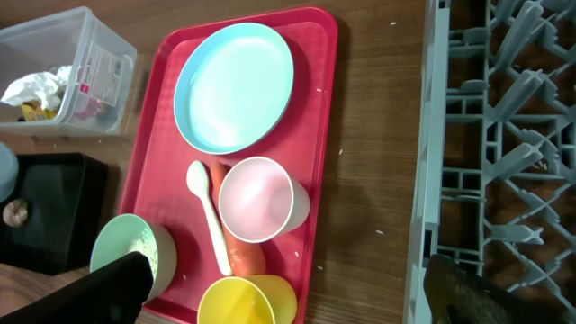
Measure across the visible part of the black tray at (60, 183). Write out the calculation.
Real size ≈ 19.2 cm
Opposite edges: (39, 271), (60, 154)
Size in pixels = √((60 − 39)² + (271 − 154)²) = 119 px
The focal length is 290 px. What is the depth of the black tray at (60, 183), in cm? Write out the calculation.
Depth = focal length × real size ÷ size in pixels = 290 × 19.2 ÷ 119 = 46.8 cm
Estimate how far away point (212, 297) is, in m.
0.269
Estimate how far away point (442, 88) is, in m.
0.204
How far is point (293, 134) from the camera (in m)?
0.354
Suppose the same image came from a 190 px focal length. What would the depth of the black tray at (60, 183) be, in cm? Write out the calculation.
Depth = focal length × real size ÷ size in pixels = 190 × 19.2 ÷ 119 = 30.7 cm
